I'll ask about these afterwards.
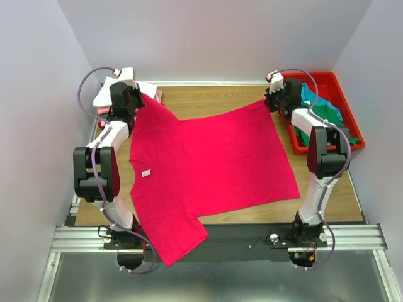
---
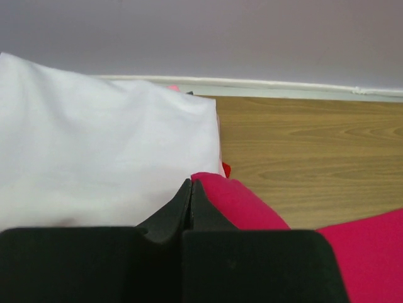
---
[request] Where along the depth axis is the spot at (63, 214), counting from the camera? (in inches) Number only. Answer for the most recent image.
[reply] 7.0
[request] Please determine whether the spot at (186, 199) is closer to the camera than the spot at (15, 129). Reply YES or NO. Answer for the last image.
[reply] YES.
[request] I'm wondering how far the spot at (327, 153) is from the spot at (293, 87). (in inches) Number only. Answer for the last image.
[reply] 5.2
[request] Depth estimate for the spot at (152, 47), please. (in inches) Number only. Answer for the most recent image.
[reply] 14.3
